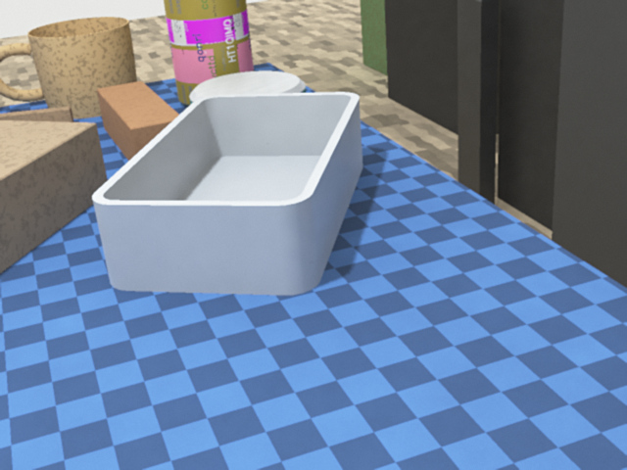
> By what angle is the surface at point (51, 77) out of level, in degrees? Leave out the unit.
87
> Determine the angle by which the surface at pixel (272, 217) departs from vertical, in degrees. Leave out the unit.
0
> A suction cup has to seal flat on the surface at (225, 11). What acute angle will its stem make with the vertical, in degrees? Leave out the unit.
90
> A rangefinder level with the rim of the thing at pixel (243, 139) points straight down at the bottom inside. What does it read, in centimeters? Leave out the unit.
4.1
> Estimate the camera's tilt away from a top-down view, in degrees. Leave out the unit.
65
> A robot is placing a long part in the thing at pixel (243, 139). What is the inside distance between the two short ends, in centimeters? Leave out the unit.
16.9
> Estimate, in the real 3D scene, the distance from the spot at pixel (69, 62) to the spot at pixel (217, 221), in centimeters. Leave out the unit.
34.5
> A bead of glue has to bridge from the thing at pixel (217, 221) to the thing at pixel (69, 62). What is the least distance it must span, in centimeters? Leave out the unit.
16.8
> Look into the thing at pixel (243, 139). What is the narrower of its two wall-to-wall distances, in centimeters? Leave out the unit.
9.8
